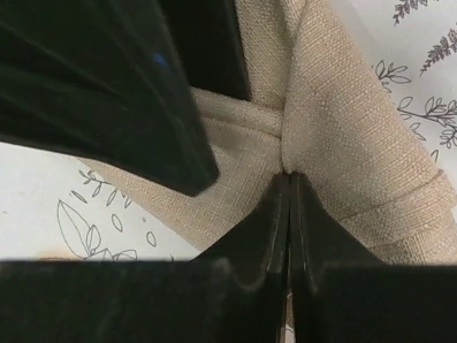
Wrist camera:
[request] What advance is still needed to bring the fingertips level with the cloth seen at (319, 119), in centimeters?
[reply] 0.8cm.
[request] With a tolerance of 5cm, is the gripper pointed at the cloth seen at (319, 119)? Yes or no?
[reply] Yes.
